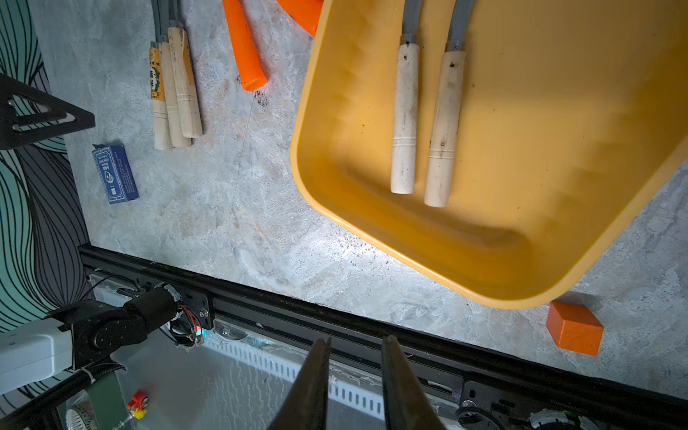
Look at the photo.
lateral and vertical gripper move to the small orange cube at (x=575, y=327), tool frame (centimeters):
20.0 to the right / 9.5 down
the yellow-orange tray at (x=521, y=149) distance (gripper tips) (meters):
0.226
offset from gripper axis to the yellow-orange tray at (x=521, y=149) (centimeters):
15.5 to the right / 3.7 up
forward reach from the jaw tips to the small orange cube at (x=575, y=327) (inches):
3.5
